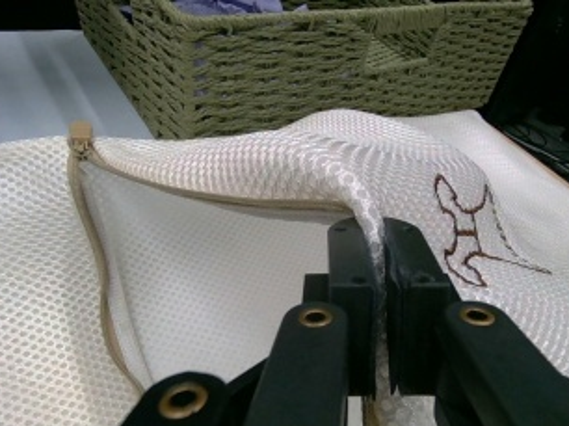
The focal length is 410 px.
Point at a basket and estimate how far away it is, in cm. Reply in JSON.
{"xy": [222, 75], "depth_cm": 25.8}
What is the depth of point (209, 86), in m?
0.257
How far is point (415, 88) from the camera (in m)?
0.385
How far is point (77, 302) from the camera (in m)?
0.218
